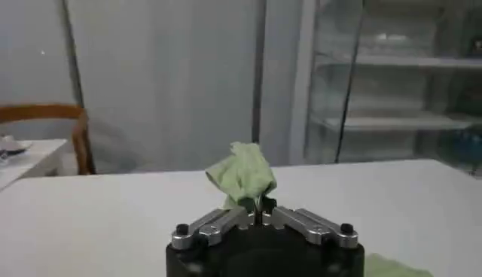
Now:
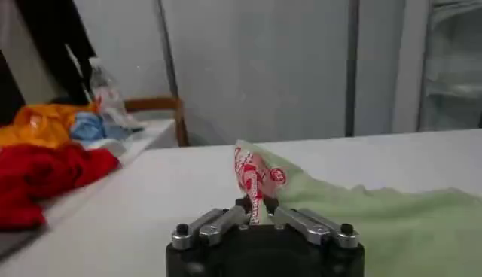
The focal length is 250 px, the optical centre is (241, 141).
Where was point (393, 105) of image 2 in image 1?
[290, 127]
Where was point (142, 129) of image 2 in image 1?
[22, 151]
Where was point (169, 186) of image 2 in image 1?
[36, 223]
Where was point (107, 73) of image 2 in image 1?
out of view
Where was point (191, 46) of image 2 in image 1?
[101, 53]
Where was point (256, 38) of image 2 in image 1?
[170, 55]
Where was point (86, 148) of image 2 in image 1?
out of view
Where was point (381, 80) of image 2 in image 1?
[281, 105]
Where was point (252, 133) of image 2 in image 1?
[164, 146]
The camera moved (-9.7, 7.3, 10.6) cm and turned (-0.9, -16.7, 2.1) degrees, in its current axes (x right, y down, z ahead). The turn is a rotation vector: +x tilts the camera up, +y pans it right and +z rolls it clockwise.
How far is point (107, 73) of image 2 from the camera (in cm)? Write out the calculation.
In image 1: out of view, so can't triangulate
Depth by eye ≈ 65.7 cm
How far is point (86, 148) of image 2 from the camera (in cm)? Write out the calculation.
In image 1: out of view, so can't triangulate
Depth by eye ≈ 58.1 cm
